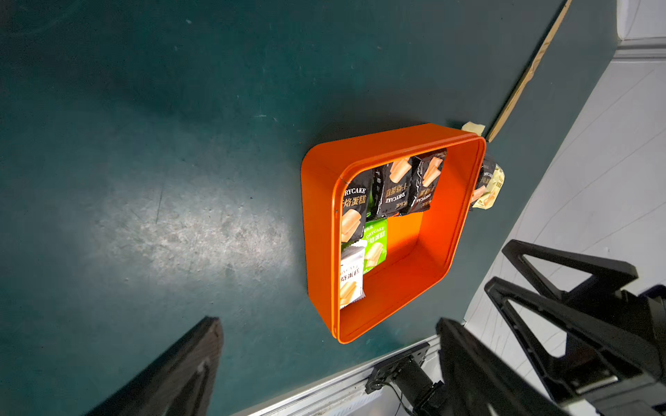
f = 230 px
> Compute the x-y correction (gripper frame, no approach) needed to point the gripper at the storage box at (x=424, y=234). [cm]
right by 13.1 cm, down by 9.6 cm
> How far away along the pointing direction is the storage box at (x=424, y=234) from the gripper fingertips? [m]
0.210 m
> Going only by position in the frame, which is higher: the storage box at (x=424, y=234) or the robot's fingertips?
the storage box at (x=424, y=234)
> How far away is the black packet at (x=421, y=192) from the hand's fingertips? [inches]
7.5 in
